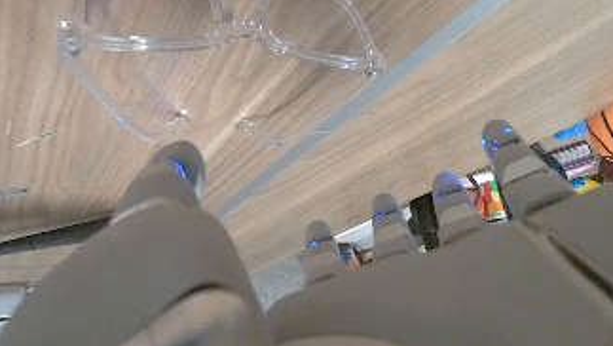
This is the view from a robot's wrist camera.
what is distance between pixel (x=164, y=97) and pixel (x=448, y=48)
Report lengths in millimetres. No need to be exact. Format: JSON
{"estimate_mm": 190}
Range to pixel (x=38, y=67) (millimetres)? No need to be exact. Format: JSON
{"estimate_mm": 227}
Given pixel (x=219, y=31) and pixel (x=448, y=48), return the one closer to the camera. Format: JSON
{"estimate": "pixel (x=219, y=31)"}
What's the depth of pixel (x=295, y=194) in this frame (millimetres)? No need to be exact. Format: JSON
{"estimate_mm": 490}
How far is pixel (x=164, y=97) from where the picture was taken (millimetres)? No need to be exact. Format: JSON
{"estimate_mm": 273}
